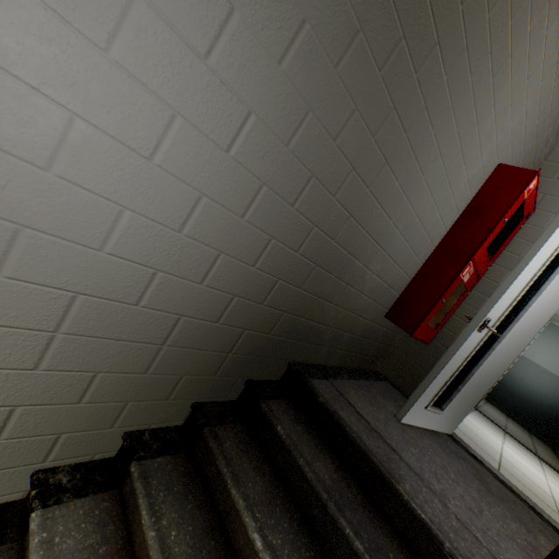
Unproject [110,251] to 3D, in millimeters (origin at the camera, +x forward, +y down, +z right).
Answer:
(931, -95, -563)

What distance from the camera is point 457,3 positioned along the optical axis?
49.1 inches

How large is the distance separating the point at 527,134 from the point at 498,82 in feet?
3.18

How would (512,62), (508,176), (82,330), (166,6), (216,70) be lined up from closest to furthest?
(166,6) < (216,70) < (82,330) < (512,62) < (508,176)

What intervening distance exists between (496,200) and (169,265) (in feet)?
8.39

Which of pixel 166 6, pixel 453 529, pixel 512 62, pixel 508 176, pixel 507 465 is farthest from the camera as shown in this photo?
pixel 507 465

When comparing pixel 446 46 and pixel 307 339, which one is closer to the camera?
pixel 446 46

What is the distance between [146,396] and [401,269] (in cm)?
199

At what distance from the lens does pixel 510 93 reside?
1.89 m

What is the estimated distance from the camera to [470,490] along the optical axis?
72.8 inches

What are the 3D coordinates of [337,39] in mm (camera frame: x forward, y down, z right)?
(1016, -871, 211)

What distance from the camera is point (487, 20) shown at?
4.64ft

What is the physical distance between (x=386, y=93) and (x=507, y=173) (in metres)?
1.69

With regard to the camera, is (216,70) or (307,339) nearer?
(216,70)

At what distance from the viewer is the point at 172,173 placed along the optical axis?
92 cm

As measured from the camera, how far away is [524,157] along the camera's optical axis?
8.52 feet

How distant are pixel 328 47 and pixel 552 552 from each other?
2.22 meters

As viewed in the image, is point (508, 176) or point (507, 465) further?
point (507, 465)

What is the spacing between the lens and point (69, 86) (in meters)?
0.69

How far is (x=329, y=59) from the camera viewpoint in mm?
1037

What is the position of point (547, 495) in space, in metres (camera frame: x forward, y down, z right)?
(2.86, 2.21, 2.74)

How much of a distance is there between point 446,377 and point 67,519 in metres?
2.42

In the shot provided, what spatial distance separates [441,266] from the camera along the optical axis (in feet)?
7.80
